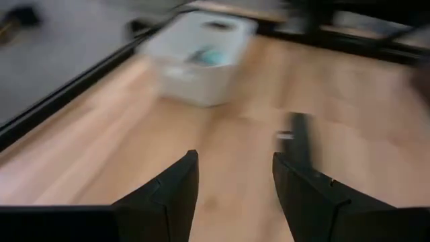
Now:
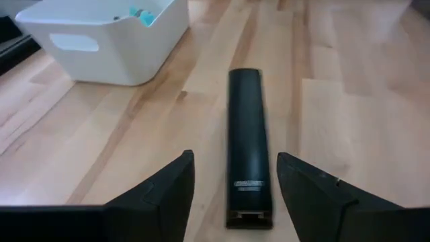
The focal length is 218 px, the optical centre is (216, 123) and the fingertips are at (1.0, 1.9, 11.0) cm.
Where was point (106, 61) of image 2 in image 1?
[195, 89]
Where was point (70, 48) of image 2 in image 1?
[172, 76]
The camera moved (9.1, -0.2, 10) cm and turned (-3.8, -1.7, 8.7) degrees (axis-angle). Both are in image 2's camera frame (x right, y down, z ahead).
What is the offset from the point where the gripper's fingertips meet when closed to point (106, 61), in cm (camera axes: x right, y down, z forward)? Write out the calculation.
In image 1: (195, 89)
Lens distortion: small
Corrected for the turn = (195, 89) rotated by (3.8, 1.7, -8.7) degrees = (195, 77)
Shift in x = 195 − 106 = 89 px
Pixels from centre = 195 − 216 = -21 px
Depth = (focal length × move right − pixels from centre × move ahead) ÷ shift = (218 × 9.1 − (-21) × 10) ÷ 89 = (1983.8 − (-210)) ÷ 89 = 2193.8 ÷ 89 = 24.6 cm
Right of the camera ≈ -12.6 cm
Down from the camera ≈ -7.0 cm
Offset = (right, down, depth) − fingertips = (-12.6, -7.0, 24.6) − (1.0, 1.9, 11.0) = (-13.6, -8.9, 13.6) cm
If I closed now, would that point be between the fingertips? no
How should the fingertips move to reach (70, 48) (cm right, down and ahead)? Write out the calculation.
In image 1: (172, 76)
Lens distortion: small
Corrected for the turn = (172, 76) rotated by (3.8, 1.7, -8.7) degrees = (170, 68)
Shift in x = 170 − 70 = 100 px
Pixels from centre = 170 − 216 = -46 px
Depth = (focal length × move right − pixels from centre × move ahead) ÷ shift = (218 × 9.1 − (-46) × 10) ÷ 100 = (1983.8 − (-460)) ÷ 100 = 2443.8 ÷ 100 = 24.4 cm
Right of the camera ≈ -16.6 cm
Down from the camera ≈ -8.5 cm
Offset = (right, down, depth) − fingertips = (-16.6, -8.5, 24.4) − (1.0, 1.9, 11.0) = (-17.6, -10.4, 13.4) cm
If I closed now, would that point be between the fingertips? no
